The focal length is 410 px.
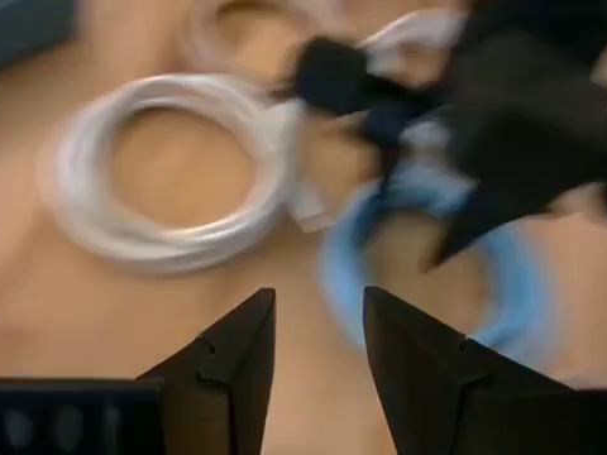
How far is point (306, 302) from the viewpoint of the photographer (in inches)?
9.63

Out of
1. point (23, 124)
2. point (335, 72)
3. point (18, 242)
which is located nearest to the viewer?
point (335, 72)

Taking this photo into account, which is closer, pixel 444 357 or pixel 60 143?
pixel 444 357

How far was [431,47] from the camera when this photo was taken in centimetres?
39.5

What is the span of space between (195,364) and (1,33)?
29.1 centimetres

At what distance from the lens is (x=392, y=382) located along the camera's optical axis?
0.279 feet

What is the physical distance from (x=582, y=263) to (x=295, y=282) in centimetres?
22.2

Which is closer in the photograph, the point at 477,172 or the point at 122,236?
the point at 477,172

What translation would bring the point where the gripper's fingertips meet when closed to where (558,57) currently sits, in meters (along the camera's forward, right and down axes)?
(0.046, 0.090, -0.083)

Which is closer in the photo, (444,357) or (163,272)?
(444,357)

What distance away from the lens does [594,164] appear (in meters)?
0.141

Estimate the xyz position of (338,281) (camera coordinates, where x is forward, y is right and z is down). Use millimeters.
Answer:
(248, 20, 32)

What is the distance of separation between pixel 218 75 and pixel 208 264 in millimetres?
158

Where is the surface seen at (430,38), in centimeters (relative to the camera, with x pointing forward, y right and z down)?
(39.1, 11.8, -17.7)

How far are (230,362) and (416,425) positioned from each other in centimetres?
3.6

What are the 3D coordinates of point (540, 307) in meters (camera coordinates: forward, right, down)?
(0.278, 0.156, 0.053)

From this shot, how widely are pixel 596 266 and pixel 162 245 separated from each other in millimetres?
312

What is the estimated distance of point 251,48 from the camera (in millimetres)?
340

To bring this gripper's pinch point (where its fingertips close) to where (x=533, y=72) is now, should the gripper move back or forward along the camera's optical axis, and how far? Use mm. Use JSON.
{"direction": "forward", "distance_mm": 35}

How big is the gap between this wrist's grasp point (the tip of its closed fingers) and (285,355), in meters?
0.129

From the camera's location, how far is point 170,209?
25.1cm

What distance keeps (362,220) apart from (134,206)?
0.473 feet

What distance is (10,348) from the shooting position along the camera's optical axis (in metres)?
0.193

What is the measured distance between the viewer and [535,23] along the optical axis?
168 millimetres

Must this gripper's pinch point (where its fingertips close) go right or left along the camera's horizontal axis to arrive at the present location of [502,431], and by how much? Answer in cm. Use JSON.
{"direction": "right", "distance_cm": 2.1}

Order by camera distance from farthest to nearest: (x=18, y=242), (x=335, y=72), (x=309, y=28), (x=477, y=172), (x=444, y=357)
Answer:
1. (x=309, y=28)
2. (x=18, y=242)
3. (x=335, y=72)
4. (x=477, y=172)
5. (x=444, y=357)

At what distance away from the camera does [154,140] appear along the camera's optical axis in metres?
0.272
